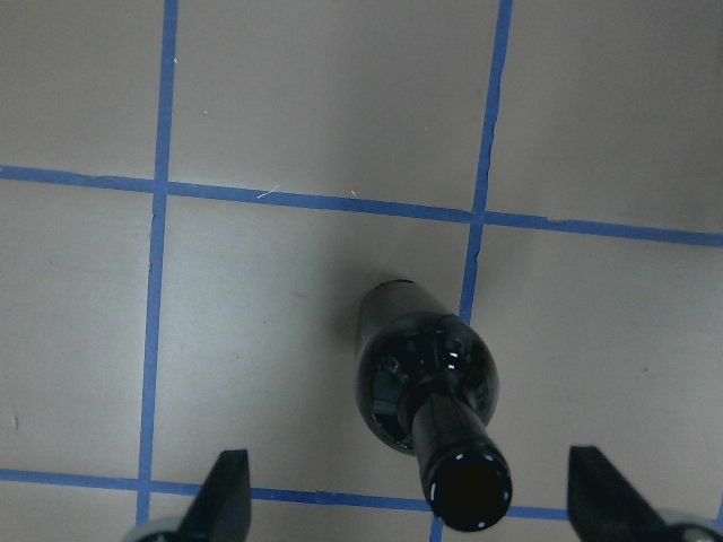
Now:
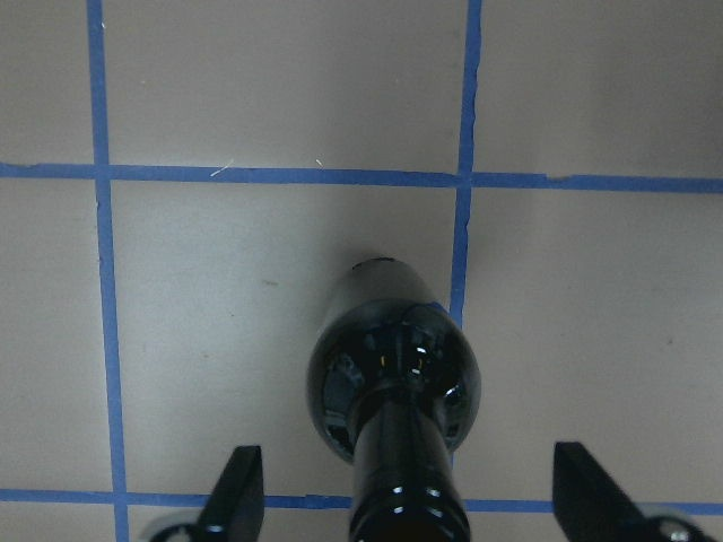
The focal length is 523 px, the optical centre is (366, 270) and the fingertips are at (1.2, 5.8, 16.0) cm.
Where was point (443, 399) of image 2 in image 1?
[473, 393]
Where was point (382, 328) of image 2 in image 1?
[420, 335]
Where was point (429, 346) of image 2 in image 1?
[460, 351]
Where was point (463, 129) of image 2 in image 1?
[479, 174]
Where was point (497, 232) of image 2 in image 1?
[502, 264]
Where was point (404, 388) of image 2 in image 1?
[444, 382]
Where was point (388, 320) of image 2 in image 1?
[424, 329]
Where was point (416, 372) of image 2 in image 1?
[452, 367]
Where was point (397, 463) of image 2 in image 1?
[451, 429]
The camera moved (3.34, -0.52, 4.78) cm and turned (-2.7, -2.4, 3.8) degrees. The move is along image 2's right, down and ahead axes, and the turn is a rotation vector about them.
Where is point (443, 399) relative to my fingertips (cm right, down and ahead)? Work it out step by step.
In image 1: (473, 393)
Lens distortion: small
With the camera's turn undone = (473, 393) rotated by (2.7, 2.4, -3.8) degrees = (502, 360)
Parallax in x = 502 - 443 = 59 px
Pixels from centre = 502 - 366 = 136 px
Depth = (focal length * move right - pixels from centre * move ahead) / parallax = (523 * 3.34 - 136 * 4.78) / 59 = (1746.82 - 650.08) / 59 = 1096.74 / 59 = 18.6 cm
Right of the camera = (x - centre x) * depth / focal length = (443 - 366) * 18.6 / 523 = 2.7 cm
Down from the camera = (y - centre y) * depth / focal length = (399 - 270) * 18.6 / 523 = 4.6 cm
From the fingertips = (right, down, depth) - fingertips = (2.7, 4.6, 18.6) - (1.2, 5.8, 16.0) = (1.5, -1.2, 2.6) cm
Between the fingers? no
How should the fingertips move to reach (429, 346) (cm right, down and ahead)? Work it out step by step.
In image 1: (460, 351)
Lens distortion: small
With the camera's turn undone = (460, 351) rotated by (2.7, 2.4, -3.8) degrees = (487, 319)
Parallax in x = 487 - 429 = 58 px
Pixels from centre = 487 - 366 = 121 px
Depth = (focal length * move right - pixels from centre * move ahead) / parallax = (523 * 3.34 - 121 * 4.78) / 58 = (1746.82 - 578.38) / 58 = 1168.44 / 58 = 20.1 cm
Right of the camera = (x - centre x) * depth / focal length = (429 - 366) * 20.1 / 523 = 2.4 cm
Down from the camera = (y - centre y) * depth / focal length = (346 - 270) * 20.1 / 523 = 2.9 cm
From the fingertips = (right, down, depth) - fingertips = (2.4, 2.9, 20.1) - (1.2, 5.8, 16.0) = (1.2, -2.9, 4.1) cm
Between the fingers? no
